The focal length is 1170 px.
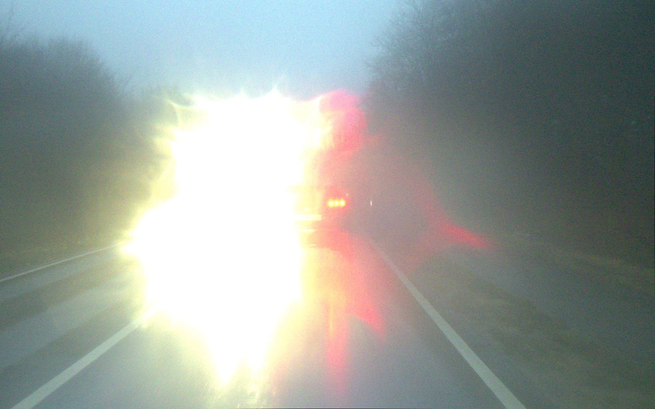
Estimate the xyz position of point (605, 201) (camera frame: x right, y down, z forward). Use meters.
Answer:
(9.09, 0.03, 37.98)

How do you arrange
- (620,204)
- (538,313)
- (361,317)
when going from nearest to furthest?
(538,313) < (361,317) < (620,204)

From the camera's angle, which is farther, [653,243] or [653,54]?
[653,243]

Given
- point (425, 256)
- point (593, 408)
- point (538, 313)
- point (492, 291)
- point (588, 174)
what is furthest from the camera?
point (588, 174)

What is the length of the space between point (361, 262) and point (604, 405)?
43.0 feet

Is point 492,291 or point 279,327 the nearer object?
point 492,291

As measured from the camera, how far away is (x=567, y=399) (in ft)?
28.1

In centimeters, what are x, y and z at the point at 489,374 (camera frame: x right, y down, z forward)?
(134, 142, 958)

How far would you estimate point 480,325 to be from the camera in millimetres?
13123

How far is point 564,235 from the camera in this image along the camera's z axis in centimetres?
4491

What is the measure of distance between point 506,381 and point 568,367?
49.6 inches

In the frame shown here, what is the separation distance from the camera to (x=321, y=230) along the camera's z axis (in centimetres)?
2143

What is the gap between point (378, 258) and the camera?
21.6 meters

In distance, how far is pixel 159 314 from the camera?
1371 centimetres

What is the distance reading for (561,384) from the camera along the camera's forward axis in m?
9.29

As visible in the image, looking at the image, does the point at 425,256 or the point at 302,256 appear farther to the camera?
the point at 425,256

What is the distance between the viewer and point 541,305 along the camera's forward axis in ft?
49.0

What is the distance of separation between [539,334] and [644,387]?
2821mm

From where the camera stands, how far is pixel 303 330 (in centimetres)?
2143

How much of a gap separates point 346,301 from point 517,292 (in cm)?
598

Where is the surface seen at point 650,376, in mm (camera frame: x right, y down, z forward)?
(2578, 1390, 9266)

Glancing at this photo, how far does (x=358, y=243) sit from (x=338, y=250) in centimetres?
40

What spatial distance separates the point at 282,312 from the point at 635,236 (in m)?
18.2
